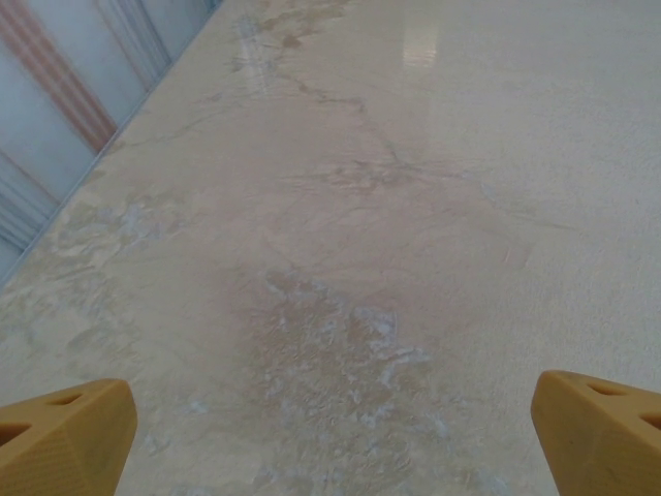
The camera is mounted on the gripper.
What's the extra depth of the surface at <234, 58> beyond the surface at <620, 462>? Give it in metres. Roughly is fine. Tell me briefly. 0.26 metres more distance.
Report the depth value at the surface at <62, 140>. Give it in metres. Roughly is fine. Tell me briefly. The camera is 0.33 metres from the surface at <62, 140>.
Is the surface at <398, 31> at a shallower depth than the surface at <85, 415>? (Y/N) N
Determine whether the surface at <538, 427> or the surface at <208, 164> is closer to the camera. Tell me briefly. The surface at <538, 427>.
What's the length of the vector from the surface at <234, 58> to the surface at <620, 462>? Give it in metres. Roughly is fine. Tell me briefly. I'd say 0.35 metres.
